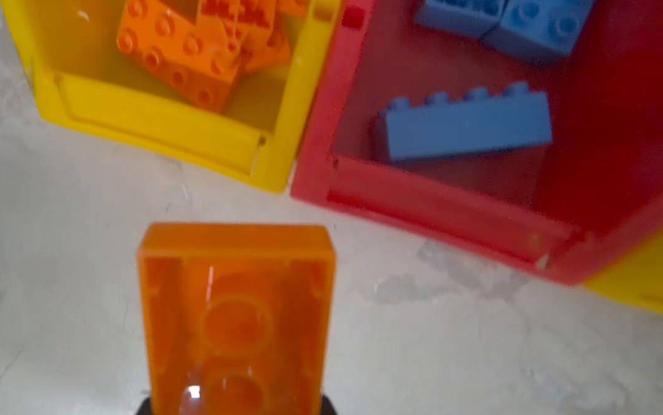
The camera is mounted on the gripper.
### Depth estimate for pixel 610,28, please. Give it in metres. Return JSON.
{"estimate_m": 0.20}

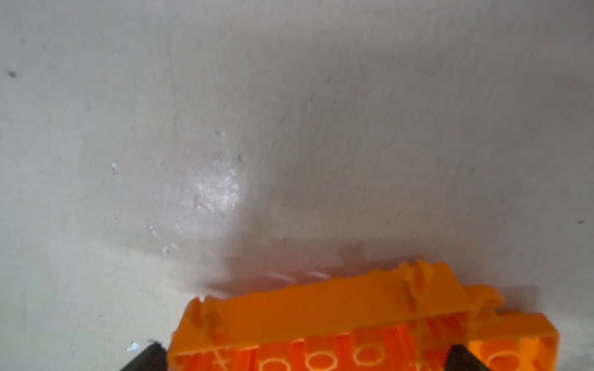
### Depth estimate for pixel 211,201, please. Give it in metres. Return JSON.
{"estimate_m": 0.11}

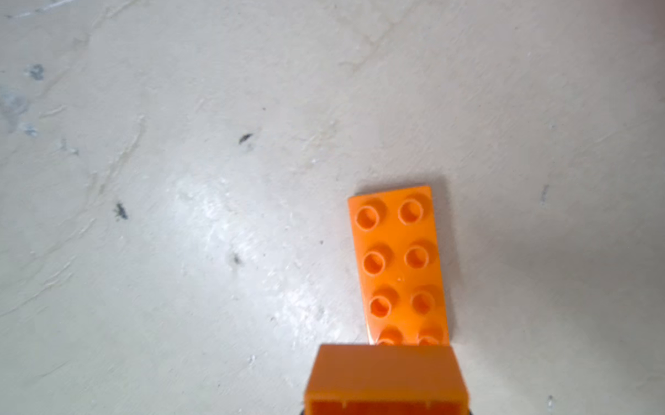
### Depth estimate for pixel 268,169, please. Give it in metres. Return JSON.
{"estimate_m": 0.16}

